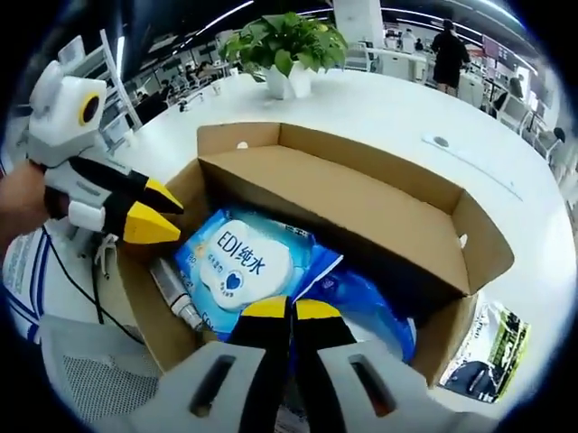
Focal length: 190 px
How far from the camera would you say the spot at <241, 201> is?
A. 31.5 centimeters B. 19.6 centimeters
B
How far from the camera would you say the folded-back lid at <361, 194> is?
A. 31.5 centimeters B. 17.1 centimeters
B
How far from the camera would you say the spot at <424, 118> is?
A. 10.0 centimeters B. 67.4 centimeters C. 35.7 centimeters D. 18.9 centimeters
C
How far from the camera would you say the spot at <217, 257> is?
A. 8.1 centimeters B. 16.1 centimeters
B
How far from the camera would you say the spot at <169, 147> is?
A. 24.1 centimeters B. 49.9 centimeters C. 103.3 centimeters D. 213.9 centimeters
B
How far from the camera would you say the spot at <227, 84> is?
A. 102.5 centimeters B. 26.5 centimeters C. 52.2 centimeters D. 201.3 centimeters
A
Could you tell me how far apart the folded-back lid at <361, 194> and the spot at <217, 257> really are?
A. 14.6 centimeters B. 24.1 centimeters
A
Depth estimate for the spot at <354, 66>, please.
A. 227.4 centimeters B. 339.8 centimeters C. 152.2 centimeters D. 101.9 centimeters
A
